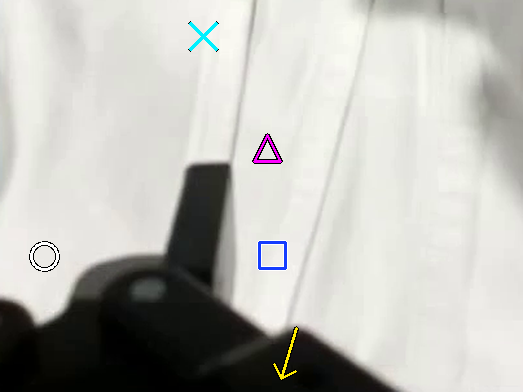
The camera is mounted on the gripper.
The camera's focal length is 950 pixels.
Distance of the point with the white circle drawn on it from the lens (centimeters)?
29.6
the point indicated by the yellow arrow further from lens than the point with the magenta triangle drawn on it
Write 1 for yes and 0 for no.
0
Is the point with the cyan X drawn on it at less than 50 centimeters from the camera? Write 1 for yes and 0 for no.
1
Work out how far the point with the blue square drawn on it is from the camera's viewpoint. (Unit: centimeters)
28.8
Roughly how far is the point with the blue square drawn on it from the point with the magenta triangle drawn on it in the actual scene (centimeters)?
3.2
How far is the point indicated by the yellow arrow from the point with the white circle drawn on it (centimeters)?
21.3
